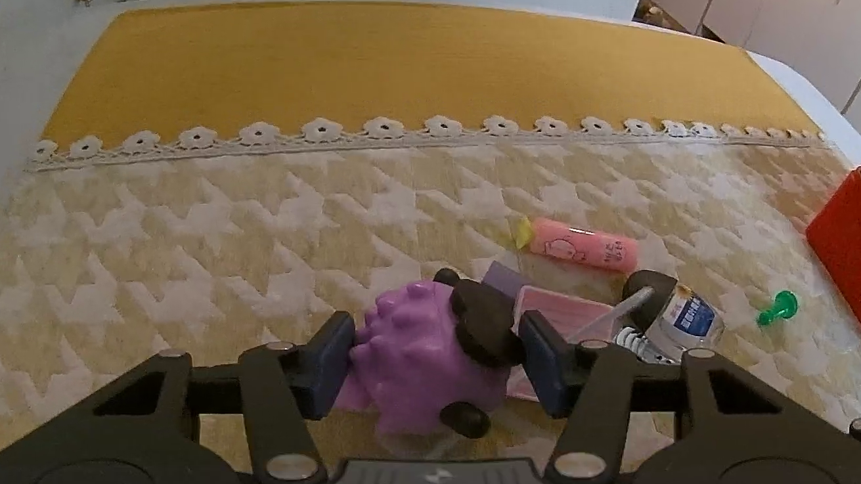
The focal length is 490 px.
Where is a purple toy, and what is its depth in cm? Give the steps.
Pixel: (410, 367)
Edge pixels: (357, 343), (506, 384)
Apparent span = √((506 − 357)² + (384 − 343)²) = 155 px
True span ≈ 4.4 cm
Distance = focal length × true span / apparent span = 490 × 4.4 / 155 = 13.9 cm
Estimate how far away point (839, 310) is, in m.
0.237
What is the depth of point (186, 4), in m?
0.348
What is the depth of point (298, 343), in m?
0.179
